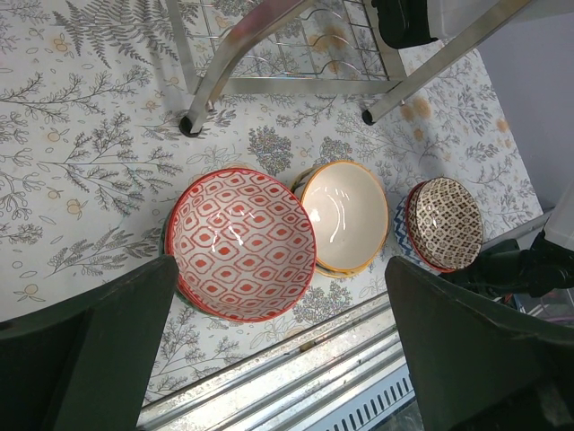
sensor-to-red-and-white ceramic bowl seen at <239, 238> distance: 12.3 in
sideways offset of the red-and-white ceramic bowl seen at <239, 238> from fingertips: left 1.6 in
